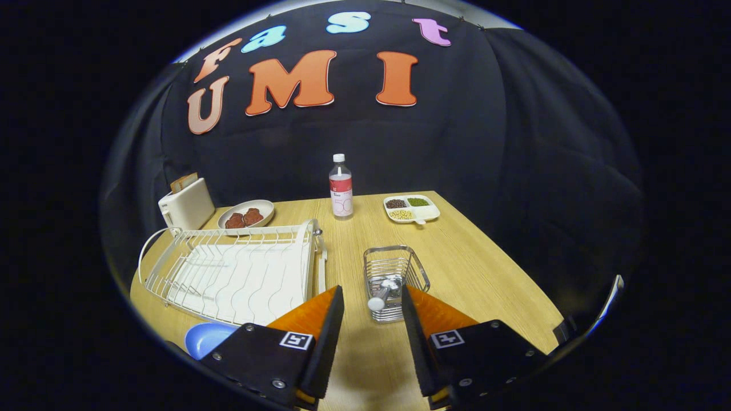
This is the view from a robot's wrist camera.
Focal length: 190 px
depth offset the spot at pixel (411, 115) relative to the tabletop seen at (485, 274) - 30.5 centimeters
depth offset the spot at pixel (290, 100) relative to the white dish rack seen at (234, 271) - 21.0 centimeters
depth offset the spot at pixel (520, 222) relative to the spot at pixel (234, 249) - 27.9 centimeters
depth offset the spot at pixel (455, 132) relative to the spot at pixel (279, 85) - 18.5 centimeters
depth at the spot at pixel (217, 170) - 58.6 centimeters
